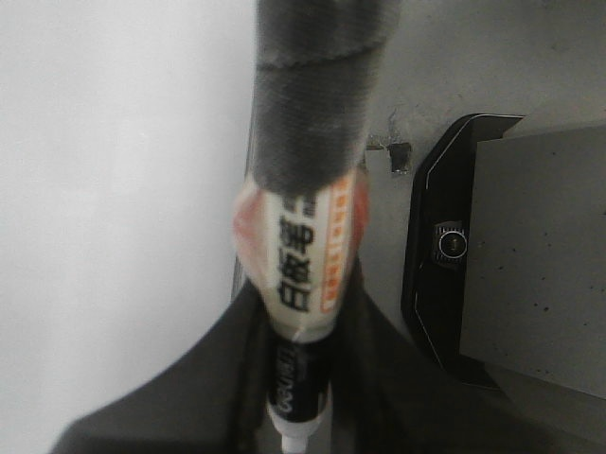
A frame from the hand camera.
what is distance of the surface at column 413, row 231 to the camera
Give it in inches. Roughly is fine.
37 inches
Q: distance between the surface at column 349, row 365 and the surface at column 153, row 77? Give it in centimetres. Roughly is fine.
28 centimetres
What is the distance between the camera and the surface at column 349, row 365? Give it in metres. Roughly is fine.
0.08 metres
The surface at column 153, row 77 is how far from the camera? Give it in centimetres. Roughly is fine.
31 centimetres
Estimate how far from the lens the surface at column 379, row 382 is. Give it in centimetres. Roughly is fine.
7 centimetres
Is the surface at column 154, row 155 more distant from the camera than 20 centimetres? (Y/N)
Y
